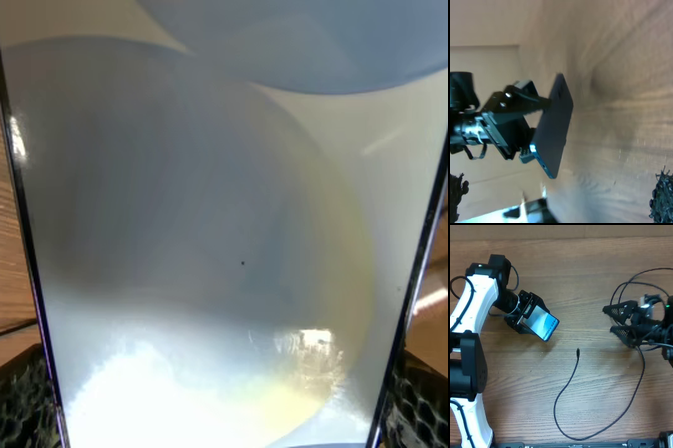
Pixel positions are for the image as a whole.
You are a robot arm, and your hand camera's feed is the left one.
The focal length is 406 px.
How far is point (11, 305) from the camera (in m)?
0.24
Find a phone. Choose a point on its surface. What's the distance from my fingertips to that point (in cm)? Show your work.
Where the fingertips would meet: pixel (222, 367), depth ≈ 9.5 cm
Phone: pixel (225, 224), depth ≈ 7.6 cm
Ahead = object depth − fingertip depth = 7.6 − 9.5 = -1.9 cm
Right of the fingertips ≈ 0.1 cm
Down from the fingertips ≈ -3.4 cm
Total distance = √(ahead² + right² + down²) = √((-1.9)² + 0.1² + (-3.4)²) = 3.9 cm
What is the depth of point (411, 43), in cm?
6.3
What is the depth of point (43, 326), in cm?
8.5
